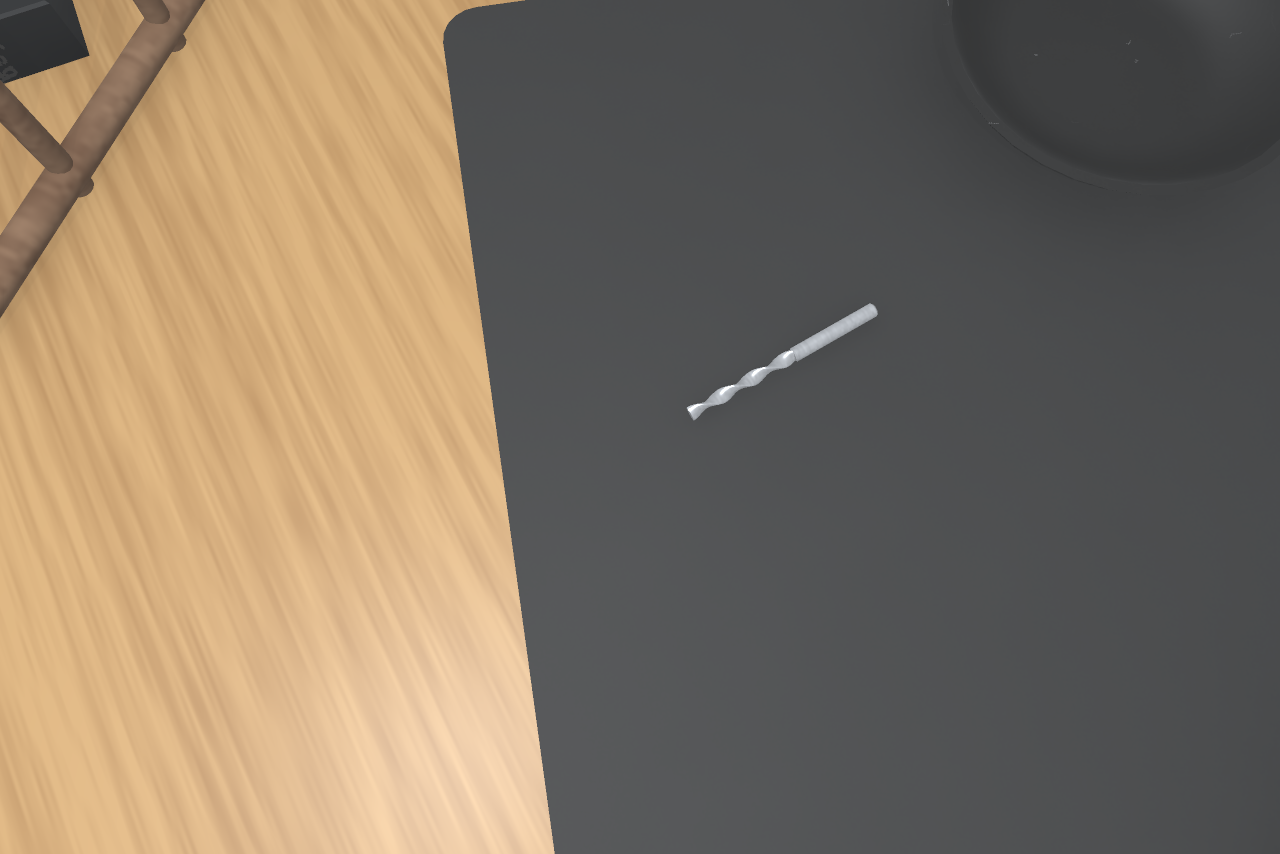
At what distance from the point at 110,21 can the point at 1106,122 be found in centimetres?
28.6

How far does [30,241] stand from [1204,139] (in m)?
0.31

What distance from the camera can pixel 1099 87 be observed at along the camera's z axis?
0.29 m

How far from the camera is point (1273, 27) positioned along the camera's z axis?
28.1 cm

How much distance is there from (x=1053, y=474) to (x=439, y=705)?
16.0 cm

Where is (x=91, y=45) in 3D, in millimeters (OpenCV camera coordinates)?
(-159, -110, 294)

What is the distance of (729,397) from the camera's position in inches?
10.17

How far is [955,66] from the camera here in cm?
27.0

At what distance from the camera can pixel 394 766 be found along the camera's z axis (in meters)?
0.23

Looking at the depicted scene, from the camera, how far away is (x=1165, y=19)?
29.3 cm

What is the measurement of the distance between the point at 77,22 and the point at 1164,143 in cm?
30.9

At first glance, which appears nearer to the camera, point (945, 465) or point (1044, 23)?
point (945, 465)

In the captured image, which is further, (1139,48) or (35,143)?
(1139,48)

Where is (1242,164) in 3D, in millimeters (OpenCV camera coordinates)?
(155, -68, 262)

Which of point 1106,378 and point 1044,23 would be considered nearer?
point 1106,378

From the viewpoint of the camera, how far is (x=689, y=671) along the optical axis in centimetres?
23.8

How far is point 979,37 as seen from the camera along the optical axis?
0.29 m

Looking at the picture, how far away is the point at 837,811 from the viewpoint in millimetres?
229

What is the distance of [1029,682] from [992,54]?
0.17m

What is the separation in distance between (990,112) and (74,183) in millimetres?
242

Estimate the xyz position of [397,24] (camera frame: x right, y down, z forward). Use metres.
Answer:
(-0.071, -0.117, 0.297)
